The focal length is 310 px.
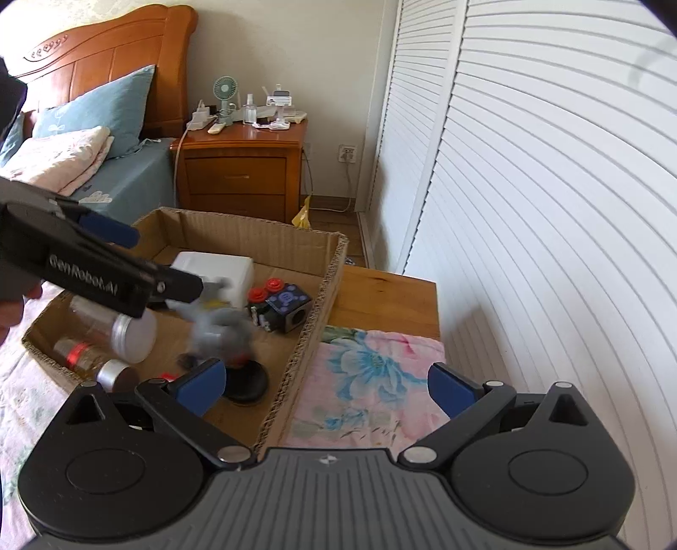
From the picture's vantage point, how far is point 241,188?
1090mm

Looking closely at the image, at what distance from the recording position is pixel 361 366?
295 millimetres

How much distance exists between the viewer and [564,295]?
0.250 m

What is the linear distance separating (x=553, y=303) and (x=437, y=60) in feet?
2.077

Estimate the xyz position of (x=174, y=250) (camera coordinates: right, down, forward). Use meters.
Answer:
(-0.205, -0.053, 0.389)

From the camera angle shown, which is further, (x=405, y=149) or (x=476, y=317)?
(x=405, y=149)

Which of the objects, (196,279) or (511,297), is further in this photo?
(511,297)

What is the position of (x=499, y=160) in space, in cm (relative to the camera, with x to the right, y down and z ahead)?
(23.9, -18.0, 36.5)

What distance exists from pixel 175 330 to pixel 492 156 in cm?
46.5

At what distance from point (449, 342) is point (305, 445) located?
370 millimetres

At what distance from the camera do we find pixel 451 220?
1.739ft

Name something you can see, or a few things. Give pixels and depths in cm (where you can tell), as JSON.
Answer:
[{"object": "wooden nightstand", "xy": [241, 177], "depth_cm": 105.5}, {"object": "clear jar", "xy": [114, 330]}, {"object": "flowered cloth", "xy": [372, 364], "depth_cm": 29.8}, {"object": "small spice bottle", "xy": [84, 355], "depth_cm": 20.9}]

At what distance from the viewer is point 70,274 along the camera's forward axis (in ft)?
0.316

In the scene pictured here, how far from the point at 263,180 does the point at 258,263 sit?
30.96 inches

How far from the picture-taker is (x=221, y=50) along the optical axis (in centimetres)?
100.3

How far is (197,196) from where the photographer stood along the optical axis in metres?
1.097

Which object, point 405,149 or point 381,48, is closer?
point 405,149

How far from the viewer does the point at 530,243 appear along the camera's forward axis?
0.309m
